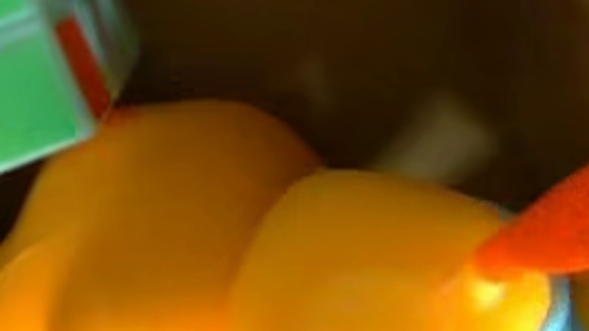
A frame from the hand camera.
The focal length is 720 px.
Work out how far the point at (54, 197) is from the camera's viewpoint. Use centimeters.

10.9 centimeters.

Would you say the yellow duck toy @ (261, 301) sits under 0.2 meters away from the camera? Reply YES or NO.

YES.

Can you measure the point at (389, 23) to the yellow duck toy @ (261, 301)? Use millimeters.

83 millimeters.

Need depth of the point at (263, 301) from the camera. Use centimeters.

9.0 centimeters.

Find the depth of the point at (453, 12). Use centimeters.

15.3 centimeters.

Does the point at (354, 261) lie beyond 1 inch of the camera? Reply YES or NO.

YES.

